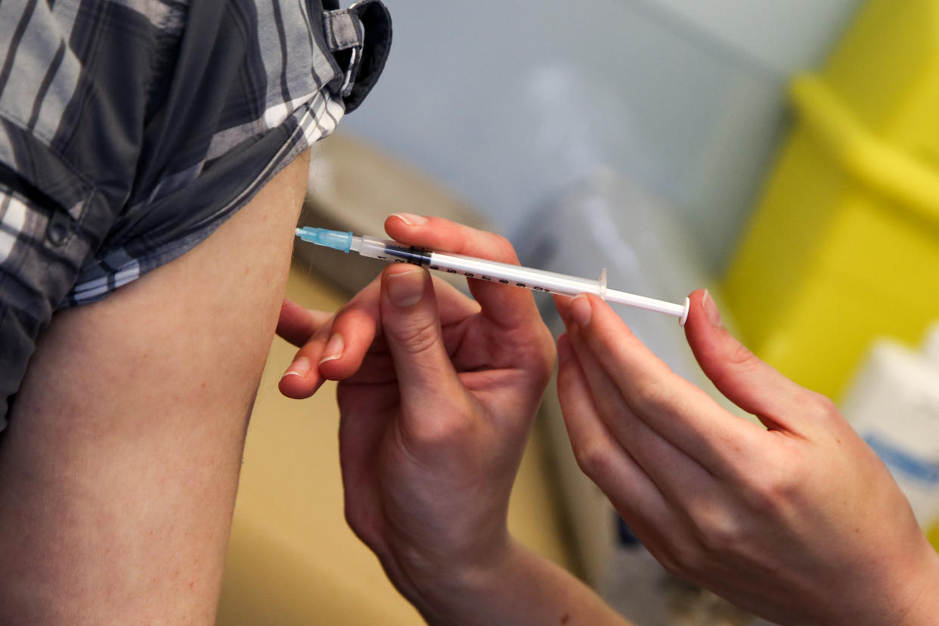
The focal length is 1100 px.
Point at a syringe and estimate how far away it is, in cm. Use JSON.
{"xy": [485, 268], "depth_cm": 37.3}
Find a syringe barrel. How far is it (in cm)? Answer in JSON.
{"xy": [512, 275], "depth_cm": 37.4}
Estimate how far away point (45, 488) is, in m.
0.306
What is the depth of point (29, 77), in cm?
27.6
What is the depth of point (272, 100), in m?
0.311
